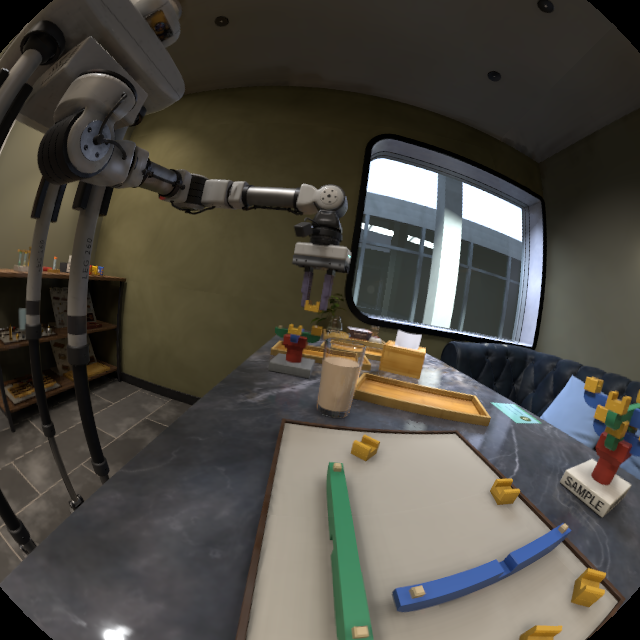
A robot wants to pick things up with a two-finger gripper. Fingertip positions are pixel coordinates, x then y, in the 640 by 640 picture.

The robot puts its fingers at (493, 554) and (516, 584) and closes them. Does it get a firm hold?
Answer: Yes

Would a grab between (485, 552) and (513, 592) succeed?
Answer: Yes

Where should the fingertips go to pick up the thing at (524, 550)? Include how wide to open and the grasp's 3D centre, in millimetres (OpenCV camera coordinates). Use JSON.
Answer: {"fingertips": [[487, 559], [506, 588]], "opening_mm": 39, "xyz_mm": [149, 213, 92]}

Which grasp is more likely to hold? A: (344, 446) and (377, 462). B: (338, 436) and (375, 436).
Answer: A

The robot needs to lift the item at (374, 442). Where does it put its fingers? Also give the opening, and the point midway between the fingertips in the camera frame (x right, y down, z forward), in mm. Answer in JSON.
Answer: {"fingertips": [[351, 443], [379, 458]], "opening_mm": 48, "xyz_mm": [62, 181, 310]}

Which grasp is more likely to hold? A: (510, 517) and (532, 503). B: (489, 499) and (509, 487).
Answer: B

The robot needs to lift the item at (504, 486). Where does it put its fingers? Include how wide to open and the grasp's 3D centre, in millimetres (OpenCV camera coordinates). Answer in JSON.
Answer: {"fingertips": [[484, 500], [525, 498]], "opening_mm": 67, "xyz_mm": [225, 218, 188]}

